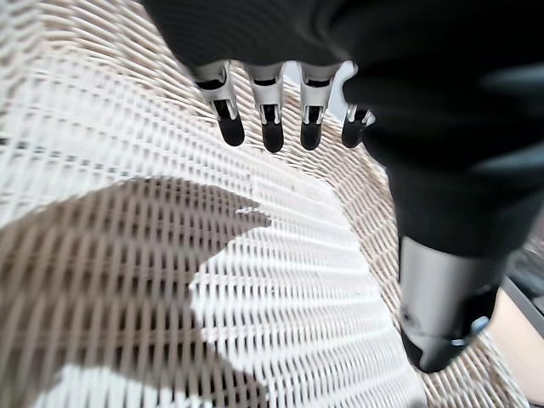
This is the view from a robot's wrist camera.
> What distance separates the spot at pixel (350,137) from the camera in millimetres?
Around 152 mm.
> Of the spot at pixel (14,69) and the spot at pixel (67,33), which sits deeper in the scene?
The spot at pixel (67,33).
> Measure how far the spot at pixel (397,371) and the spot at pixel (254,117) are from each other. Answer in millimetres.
Around 234 mm.
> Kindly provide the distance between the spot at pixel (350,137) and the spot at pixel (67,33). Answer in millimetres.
Around 180 mm.
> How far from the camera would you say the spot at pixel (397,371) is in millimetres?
Around 200 mm.
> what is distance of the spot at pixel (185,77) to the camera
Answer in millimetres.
Around 198 mm.
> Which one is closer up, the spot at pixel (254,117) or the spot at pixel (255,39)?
The spot at pixel (255,39).
